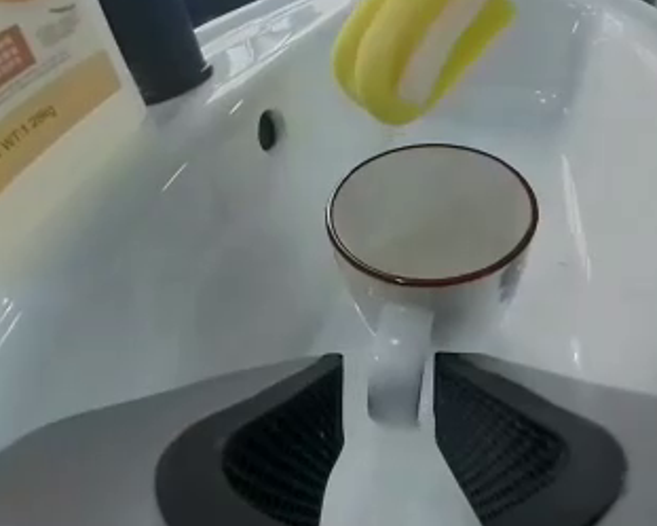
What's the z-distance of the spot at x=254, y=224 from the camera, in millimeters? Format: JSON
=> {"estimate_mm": 179}
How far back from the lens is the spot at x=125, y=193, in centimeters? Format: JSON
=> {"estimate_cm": 11.5}
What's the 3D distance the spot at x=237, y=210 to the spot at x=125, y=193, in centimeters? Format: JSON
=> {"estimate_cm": 5.9}
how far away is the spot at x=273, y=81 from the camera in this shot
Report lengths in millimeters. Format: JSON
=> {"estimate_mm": 164}
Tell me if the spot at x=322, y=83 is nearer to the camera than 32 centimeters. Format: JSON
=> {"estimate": true}
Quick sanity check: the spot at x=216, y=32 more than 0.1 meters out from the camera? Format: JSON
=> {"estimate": true}
